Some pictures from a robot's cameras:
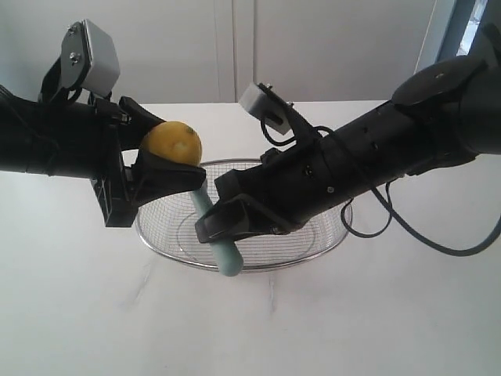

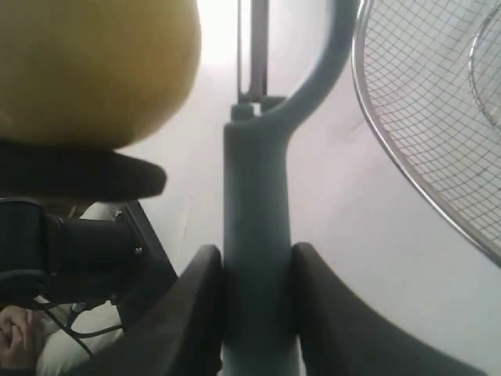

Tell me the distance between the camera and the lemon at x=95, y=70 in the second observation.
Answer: 77 mm
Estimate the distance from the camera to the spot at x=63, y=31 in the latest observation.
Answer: 72 mm
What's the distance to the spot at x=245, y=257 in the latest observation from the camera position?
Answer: 100 mm
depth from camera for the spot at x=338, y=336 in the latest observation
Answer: 69 mm
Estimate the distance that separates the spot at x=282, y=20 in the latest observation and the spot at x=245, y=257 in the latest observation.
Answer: 346 mm
